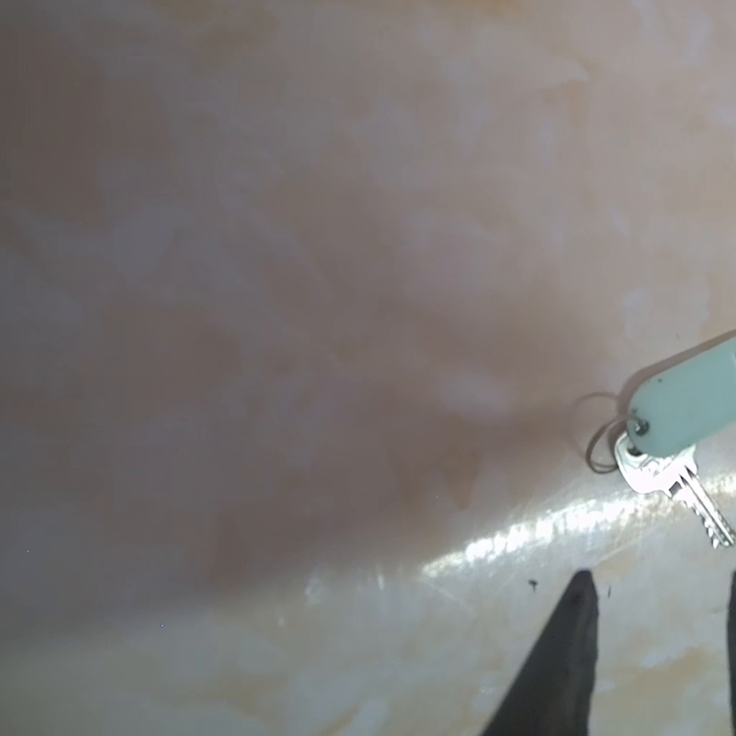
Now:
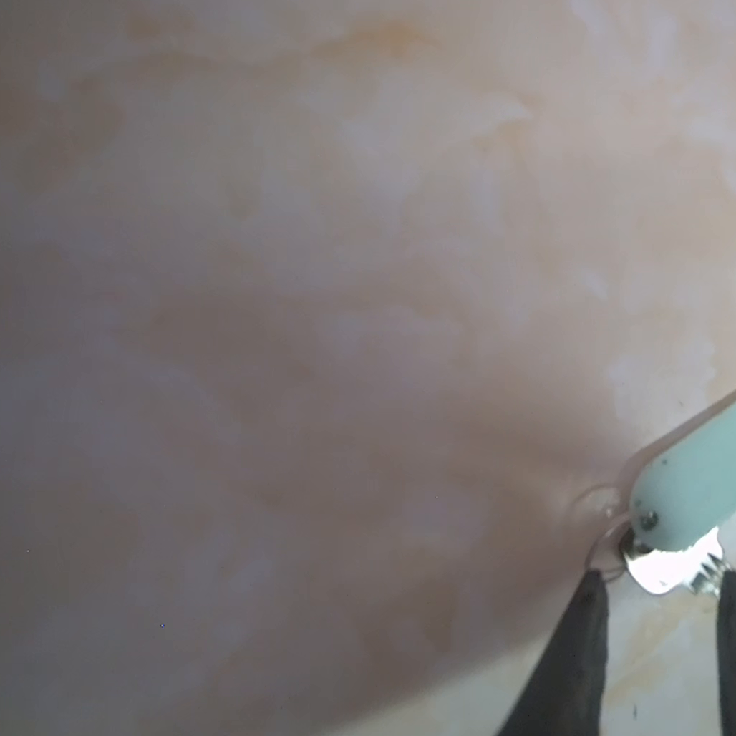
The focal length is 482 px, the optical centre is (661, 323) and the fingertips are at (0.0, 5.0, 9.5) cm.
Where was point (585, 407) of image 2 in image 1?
[601, 325]
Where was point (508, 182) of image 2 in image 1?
[564, 130]
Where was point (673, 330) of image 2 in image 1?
[679, 274]
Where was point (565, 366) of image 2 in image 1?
[589, 288]
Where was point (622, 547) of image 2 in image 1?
[616, 447]
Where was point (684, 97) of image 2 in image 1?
[710, 87]
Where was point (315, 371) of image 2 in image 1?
[393, 253]
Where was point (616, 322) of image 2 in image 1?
[635, 258]
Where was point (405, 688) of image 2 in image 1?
[426, 531]
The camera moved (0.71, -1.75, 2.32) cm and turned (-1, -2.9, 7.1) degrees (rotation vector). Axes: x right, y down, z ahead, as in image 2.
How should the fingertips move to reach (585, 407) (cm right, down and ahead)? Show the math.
In image 1: (601, 325)
Lens distortion: small
Corrected for the turn = (601, 325) rotated by (1, 2.9, -7.1) degrees = (626, 322)
Disparity in y = 322 - 407 = -85 px
Pixels from centre = 322 - 323 = -1 px
Depth = (focal length * move down - pixels from centre * move ahead) / disparity = (482 * (-1.75) - (-1) * 2.32) / (-85) = (-843.5 - (-2.32)) / (-85) = -841.18 / (-85) = 9.9 cm
Right of the camera = (x - centre x) * depth / focal length = (585 - 661) * 9.9 / 482 = -1.6 cm
Down from the camera = (y - centre y) * depth / focal length = (407 - 323) * 9.9 / 482 = 1.7 cm
From the fingertips = (right, down, depth) - fingertips = (-1.6, 1.7, 9.9) - (0.0, 5.0, 9.5) = (-1.6, -3.3, 0.4) cm
If I closed now, would that point be between the fingertips? no
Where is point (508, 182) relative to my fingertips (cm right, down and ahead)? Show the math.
In image 1: (564, 130)
Lens distortion: small
Corrected for the turn = (564, 130) rotated by (1, 2.9, -7.1) degrees = (565, 134)
Disparity in x = 565 - 508 = 57 px
Pixels from centre = 565 - 661 = -96 px
Depth = (focal length * move right - pixels from centre * move ahead) / disparity = (482 * 0.71 - (-96) * 2.32) / 57 = (342.22 - (-222.72)) / 57 = 564.94 / 57 = 9.9 cm
Right of the camera: about -3.1 cm
Down from the camera: about -2.7 cm
From the fingertips = (right, down, depth) - fingertips = (-3.1, -2.7, 9.9) - (0.0, 5.0, 9.5) = (-3.1, -7.7, 0.4) cm
If I closed now, would that point be between the fingertips? no
